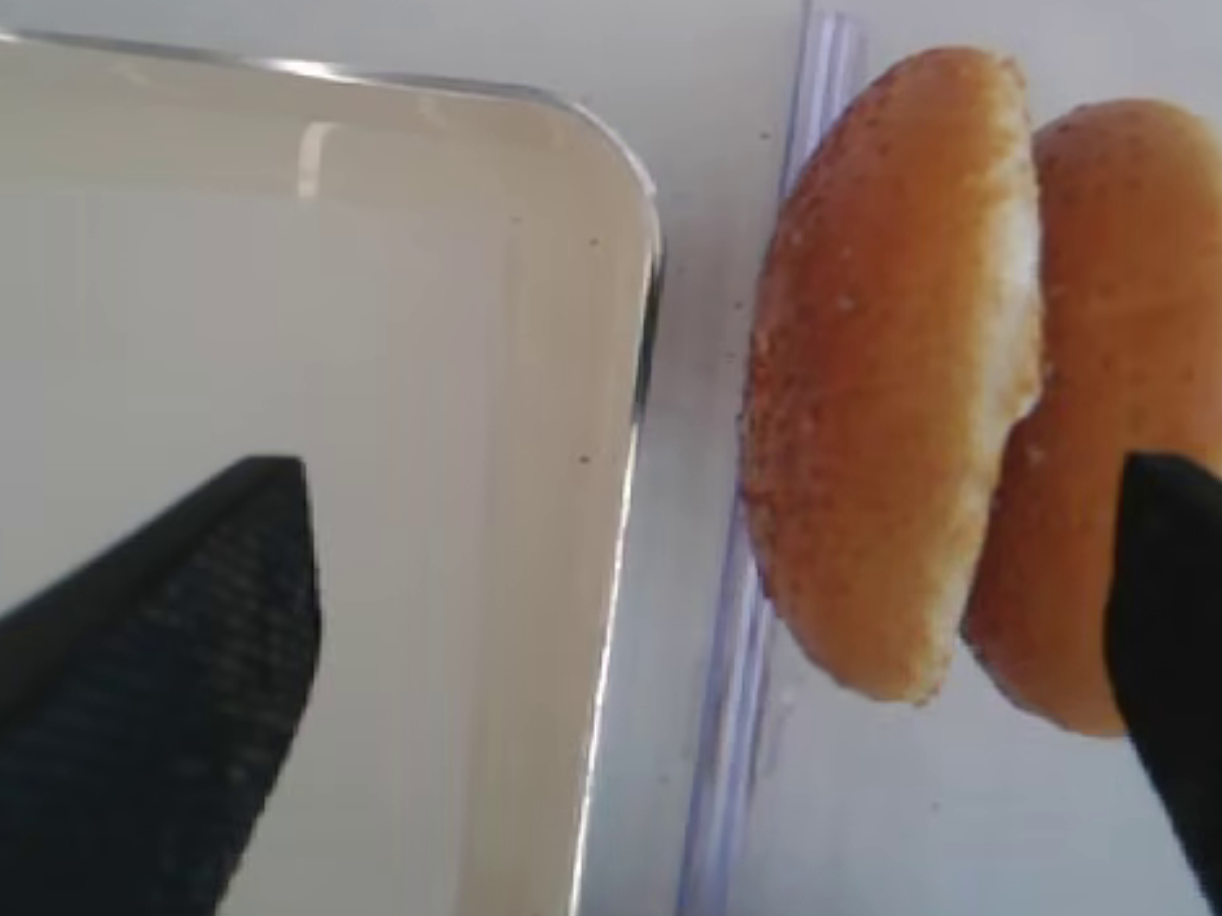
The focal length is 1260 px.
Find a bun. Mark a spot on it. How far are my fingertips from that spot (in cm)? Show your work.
Where the fingertips would meet: pixel (711, 538), depth ~ 12.2 cm
Bun: pixel (896, 343), depth ~ 14.8 cm
Forward = object depth - fingertip depth = 14.8 - 12.2 = 2.6 cm
Right of the fingertips ~ 2.2 cm
Down from the fingertips ~ -1.8 cm
Distance = sqrt(forward**2 + right**2 + down**2) = sqrt(2.6**2 + 2.2**2 + (-1.8)**2) = 3.9 cm
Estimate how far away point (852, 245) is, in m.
0.157
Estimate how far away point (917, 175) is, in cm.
15.5
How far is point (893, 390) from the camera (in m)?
0.148
